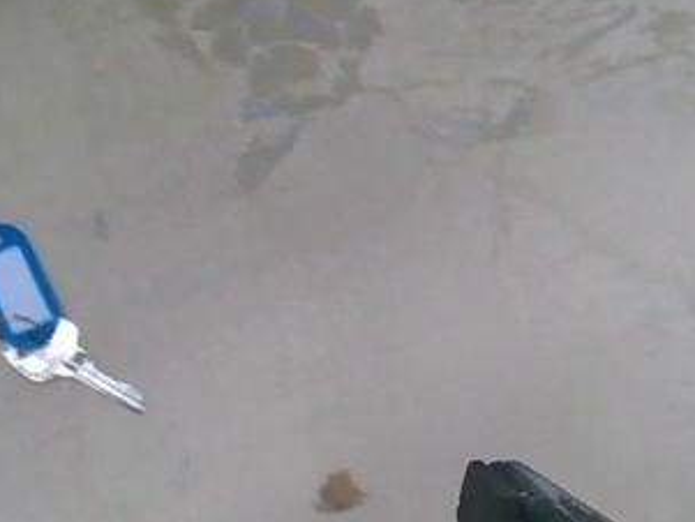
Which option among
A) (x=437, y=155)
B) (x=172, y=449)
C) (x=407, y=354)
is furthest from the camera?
(x=437, y=155)

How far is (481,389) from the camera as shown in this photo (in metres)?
0.361

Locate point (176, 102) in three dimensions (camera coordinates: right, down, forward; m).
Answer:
(-0.066, -0.060, 0.376)

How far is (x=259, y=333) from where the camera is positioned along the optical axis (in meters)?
0.354

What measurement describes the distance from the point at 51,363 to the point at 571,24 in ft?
0.803

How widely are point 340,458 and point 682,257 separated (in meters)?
0.154

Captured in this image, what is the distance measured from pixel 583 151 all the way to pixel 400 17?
8.9 centimetres

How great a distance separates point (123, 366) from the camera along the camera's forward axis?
0.342 m

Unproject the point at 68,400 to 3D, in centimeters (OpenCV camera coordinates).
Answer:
(-9.7, 4.8, 33.6)

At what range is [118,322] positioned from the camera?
0.347m

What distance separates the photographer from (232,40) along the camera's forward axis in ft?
1.271

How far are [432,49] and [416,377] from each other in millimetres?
132

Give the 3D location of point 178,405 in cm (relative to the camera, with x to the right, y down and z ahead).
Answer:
(-6.0, 5.1, 34.2)

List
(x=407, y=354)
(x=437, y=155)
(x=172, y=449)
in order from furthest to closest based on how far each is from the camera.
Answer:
(x=437, y=155), (x=407, y=354), (x=172, y=449)

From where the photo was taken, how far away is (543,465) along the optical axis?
0.356 m

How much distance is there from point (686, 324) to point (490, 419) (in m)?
0.086

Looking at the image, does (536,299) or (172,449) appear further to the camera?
(536,299)

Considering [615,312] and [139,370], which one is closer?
[139,370]

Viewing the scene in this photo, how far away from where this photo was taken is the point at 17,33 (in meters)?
0.374

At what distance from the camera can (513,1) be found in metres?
0.412

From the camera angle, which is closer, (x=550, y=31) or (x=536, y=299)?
(x=536, y=299)

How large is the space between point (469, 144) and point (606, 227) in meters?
0.061

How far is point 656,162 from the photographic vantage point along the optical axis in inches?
15.77
